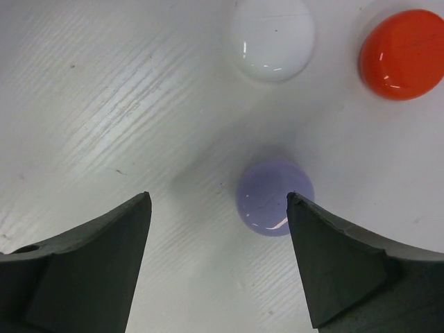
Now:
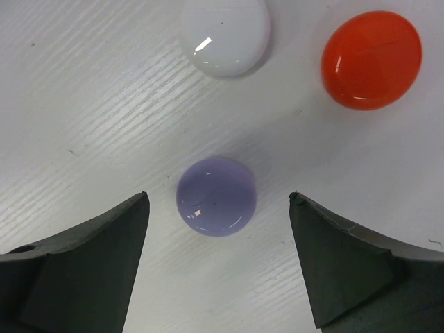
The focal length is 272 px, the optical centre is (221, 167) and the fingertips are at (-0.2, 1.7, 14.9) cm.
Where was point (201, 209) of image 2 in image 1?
[265, 210]
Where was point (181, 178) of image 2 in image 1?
[239, 183]
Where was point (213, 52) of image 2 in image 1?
[268, 57]
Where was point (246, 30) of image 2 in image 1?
[297, 34]
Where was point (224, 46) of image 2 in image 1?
[278, 51]
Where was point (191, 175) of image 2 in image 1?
[250, 179]
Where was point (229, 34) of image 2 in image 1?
[282, 39]
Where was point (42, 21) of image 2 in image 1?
[81, 42]
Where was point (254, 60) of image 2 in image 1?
[304, 62]
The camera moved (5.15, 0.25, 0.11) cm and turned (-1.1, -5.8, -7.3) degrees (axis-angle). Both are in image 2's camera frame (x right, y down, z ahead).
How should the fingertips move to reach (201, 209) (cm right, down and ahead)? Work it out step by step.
In image 1: (265, 210)
Lens distortion: small
Without the rotation = (265, 210) rotated by (1.1, 5.8, 7.3) degrees = (288, 213)
Parallax in x = 288 − 201 = 87 px
Pixels from centre = 288 − 221 = 67 px
Depth = (focal length × move right − pixels from centre × move ahead) ÷ parallax = (272 × 5.15 − 67 × 0.11) ÷ 87 = (1400.8 − 7.37) ÷ 87 = 1393.43 ÷ 87 = 16.0 cm
Right of the camera = (x − centre x) × depth ÷ focal length = (201 − 221) × 16.0 ÷ 272 = -1.2 cm
Down from the camera = (y − centre y) × depth ÷ focal length = (209 − 167) × 16.0 ÷ 272 = 2.5 cm
Offset = (right, down, depth) − fingertips = (-1.2, 2.5, 16.0) − (-0.2, 1.7, 14.9) = (-1.0, 0.8, 1.1) cm
Is that point where the fingertips would close? maybe
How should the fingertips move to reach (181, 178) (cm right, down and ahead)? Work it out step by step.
In image 1: (239, 183)
Lens distortion: small
Without the rotation = (239, 183) rotated by (1.1, 5.8, 7.3) degrees = (265, 182)
Parallax in x = 265 − 181 = 84 px
Pixels from centre = 265 − 221 = 44 px
Depth = (focal length × move right − pixels from centre × move ahead) ÷ parallax = (272 × 5.15 − 44 × 0.11) ÷ 84 = (1400.8 − 4.84) ÷ 84 = 1395.96 ÷ 84 = 16.6 cm
Right of the camera = (x − centre x) × depth ÷ focal length = (181 − 221) × 16.6 ÷ 272 = -2.4 cm
Down from the camera = (y − centre y) × depth ÷ focal length = (178 − 167) × 16.6 ÷ 272 = 0.7 cm
Offset = (right, down, depth) − fingertips = (-2.4, 0.7, 16.6) − (-0.2, 1.7, 14.9) = (-2.2, -1.0, 1.7) cm
Is that point where the fingertips would close? no
